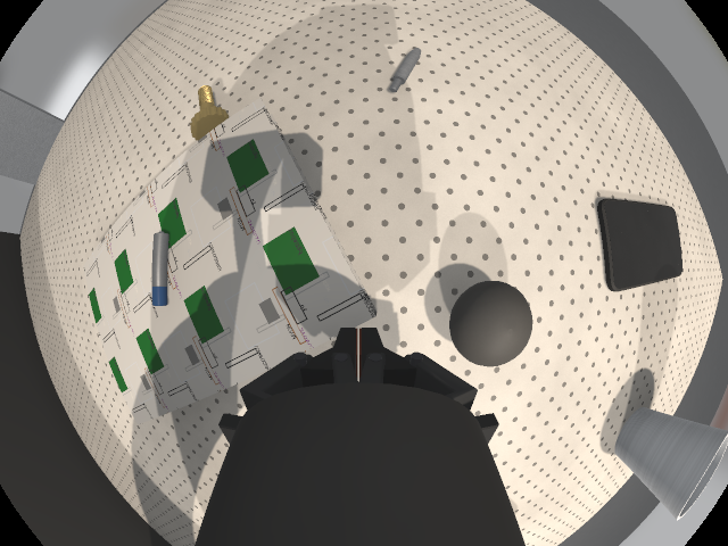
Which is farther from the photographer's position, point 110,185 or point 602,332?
point 110,185

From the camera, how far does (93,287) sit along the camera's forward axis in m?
0.139

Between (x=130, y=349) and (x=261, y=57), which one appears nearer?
(x=130, y=349)

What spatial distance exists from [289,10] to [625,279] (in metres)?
0.374

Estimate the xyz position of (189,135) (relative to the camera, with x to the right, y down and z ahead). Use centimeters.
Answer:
(-14.0, -11.0, 15.7)

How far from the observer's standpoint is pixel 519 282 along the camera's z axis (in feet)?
0.453

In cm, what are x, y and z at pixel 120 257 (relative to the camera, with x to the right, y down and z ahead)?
(-18.3, -1.2, 13.6)

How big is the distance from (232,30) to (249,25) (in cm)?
2.1

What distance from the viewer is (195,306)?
0.129 meters

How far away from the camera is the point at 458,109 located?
14.4 cm

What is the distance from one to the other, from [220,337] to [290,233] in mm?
70

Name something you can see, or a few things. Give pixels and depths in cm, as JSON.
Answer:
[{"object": "battery", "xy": [159, 269], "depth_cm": 12.3}, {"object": "plug", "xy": [405, 69], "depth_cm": 13.8}, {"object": "book", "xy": [221, 271], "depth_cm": 12.9}, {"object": "phone", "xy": [638, 243], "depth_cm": 12.2}, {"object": "ball", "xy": [490, 323], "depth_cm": 9.9}, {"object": "bolt", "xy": [206, 115], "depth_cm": 12.7}]

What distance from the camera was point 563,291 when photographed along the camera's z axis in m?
0.135

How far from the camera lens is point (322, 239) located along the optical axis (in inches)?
4.93

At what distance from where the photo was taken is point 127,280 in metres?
0.135

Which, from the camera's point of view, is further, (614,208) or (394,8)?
(394,8)

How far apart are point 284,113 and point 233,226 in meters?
0.089

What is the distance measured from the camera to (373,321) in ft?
0.470
